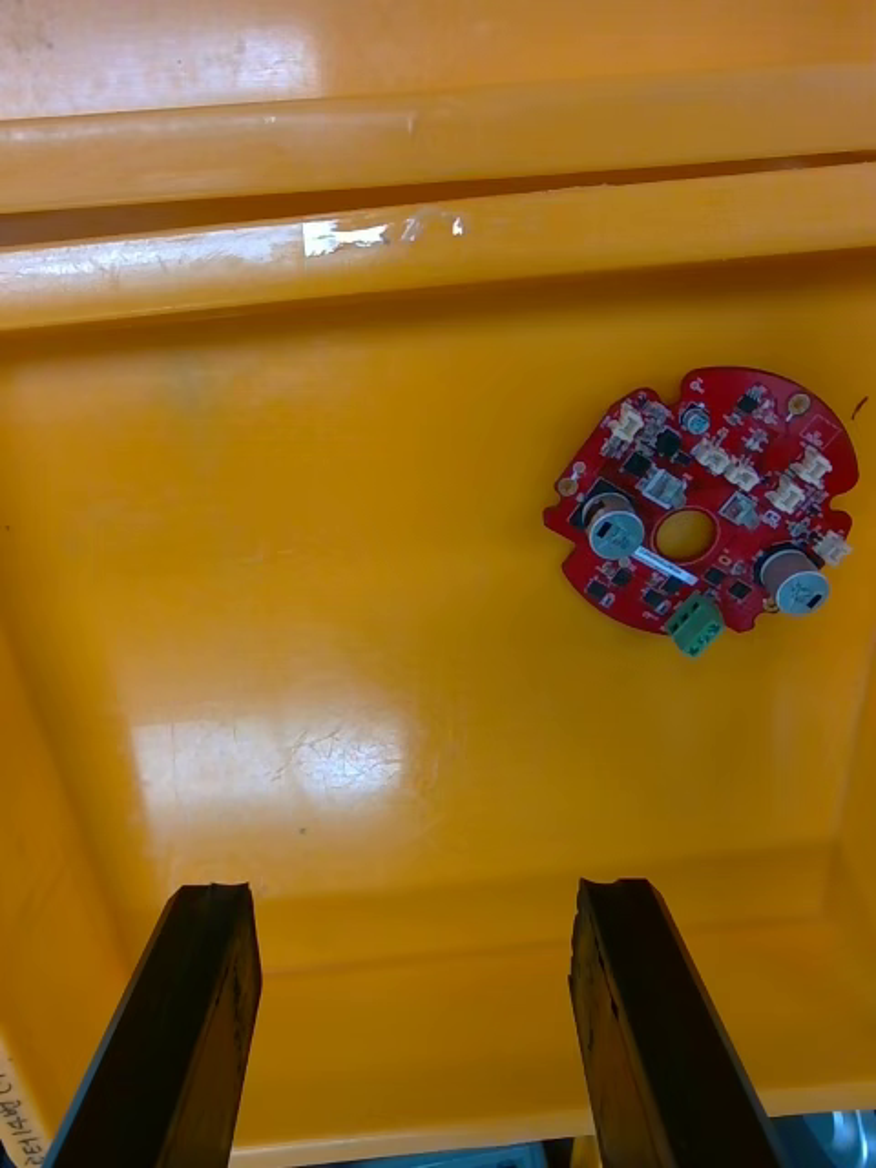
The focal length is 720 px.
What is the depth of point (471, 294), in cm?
20.2
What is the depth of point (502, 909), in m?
0.30
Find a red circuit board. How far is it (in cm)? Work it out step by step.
Pixel: (783, 435)
Endpoints: (583, 594), (824, 405)
Size in the image = √((824 − 583)² + (594 − 405)²) = 306 px
Actual size ≈ 9.0 cm
Distance = focal length × actual size / size in the image = 720 × 9.0 / 306 = 21.2 cm
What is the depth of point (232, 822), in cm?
27.4
